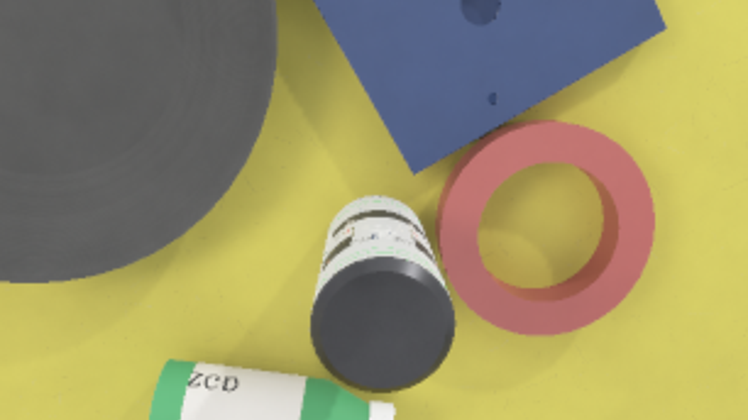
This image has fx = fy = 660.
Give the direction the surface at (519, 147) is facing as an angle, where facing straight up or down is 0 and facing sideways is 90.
1°.
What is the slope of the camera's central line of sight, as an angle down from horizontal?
79°.
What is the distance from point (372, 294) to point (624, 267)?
17.7 centimetres.
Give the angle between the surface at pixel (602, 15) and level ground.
0°.
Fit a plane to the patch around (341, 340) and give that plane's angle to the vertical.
90°.
